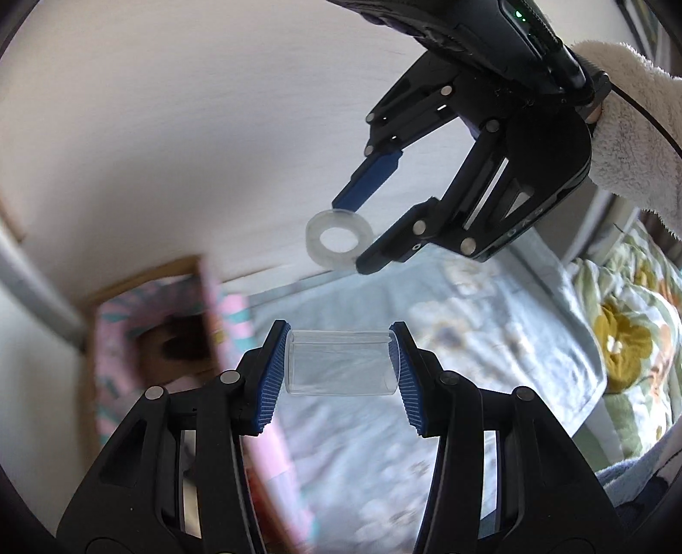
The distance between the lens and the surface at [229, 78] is 154 mm.
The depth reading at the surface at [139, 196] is 196 mm.
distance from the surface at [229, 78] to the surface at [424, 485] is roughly 409 mm
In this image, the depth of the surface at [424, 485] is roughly 198 mm.
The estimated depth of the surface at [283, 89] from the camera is 177 mm.
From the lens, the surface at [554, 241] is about 402 mm away.
